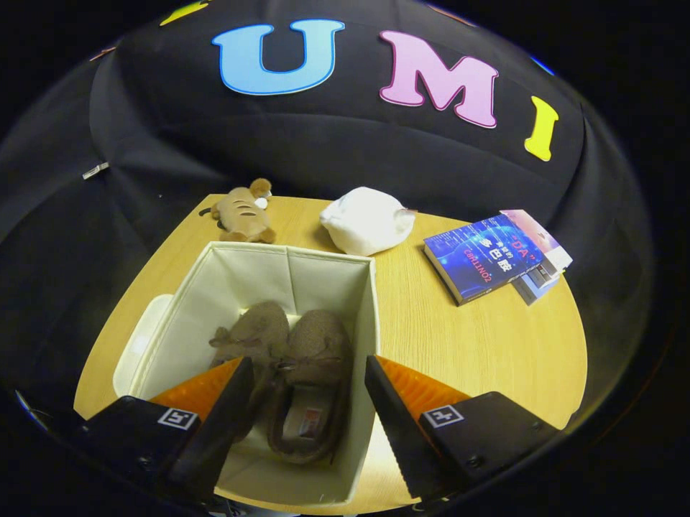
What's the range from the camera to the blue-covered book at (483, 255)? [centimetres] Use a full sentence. Looking through the camera, the blue-covered book at (483, 255) is about 43.2cm away.
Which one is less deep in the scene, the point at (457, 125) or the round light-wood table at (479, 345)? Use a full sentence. Of the point at (457, 125) and the round light-wood table at (479, 345), the shallower in depth is the round light-wood table at (479, 345).
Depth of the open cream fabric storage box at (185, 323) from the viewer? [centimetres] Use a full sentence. Measured from the camera, the open cream fabric storage box at (185, 323) is 19.6cm away.
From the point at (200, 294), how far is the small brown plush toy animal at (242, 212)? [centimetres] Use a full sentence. The straight-line distance between the point at (200, 294) and the small brown plush toy animal at (242, 212) is 29.2cm.
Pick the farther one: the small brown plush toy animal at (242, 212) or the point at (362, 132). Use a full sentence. Checking the small brown plush toy animal at (242, 212) against the point at (362, 132), the farther from the camera turns out to be the point at (362, 132).
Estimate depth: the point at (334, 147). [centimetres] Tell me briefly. The point at (334, 147) sits 57.3cm from the camera.
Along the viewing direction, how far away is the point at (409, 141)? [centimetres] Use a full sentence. The camera sees the point at (409, 141) at a depth of 54.8cm.
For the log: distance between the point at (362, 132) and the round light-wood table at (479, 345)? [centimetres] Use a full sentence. The straight-line distance between the point at (362, 132) and the round light-wood table at (479, 345) is 61.0cm.
